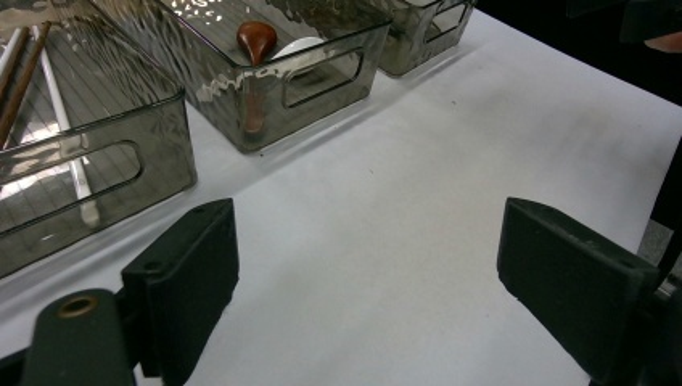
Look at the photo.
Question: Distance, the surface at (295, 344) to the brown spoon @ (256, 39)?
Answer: My estimate is 28.7 centimeters.

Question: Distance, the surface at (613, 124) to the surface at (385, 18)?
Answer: My estimate is 30.5 centimeters.

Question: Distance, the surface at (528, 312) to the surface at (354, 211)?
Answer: My estimate is 13.4 centimeters.

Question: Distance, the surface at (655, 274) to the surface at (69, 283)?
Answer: My estimate is 24.4 centimeters.

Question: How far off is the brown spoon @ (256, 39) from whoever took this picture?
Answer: It's roughly 34.5 centimeters from the lens.

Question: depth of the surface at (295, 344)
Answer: Looks like 19.1 centimeters.

